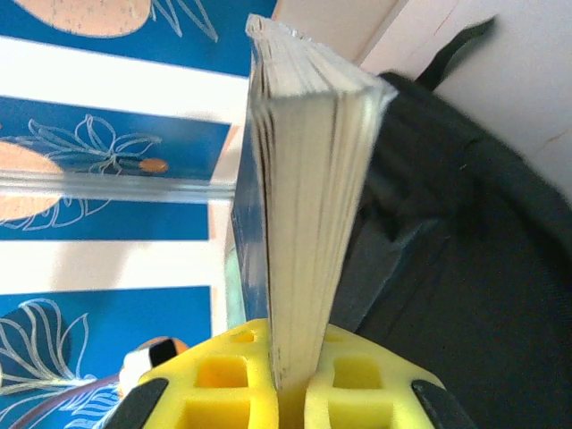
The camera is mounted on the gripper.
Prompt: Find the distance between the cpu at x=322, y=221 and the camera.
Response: no cpu in view

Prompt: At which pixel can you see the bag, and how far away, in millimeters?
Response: x=474, y=268, 235 mm

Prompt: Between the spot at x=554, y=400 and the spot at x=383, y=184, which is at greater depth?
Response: the spot at x=383, y=184

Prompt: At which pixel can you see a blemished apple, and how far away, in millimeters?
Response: not found

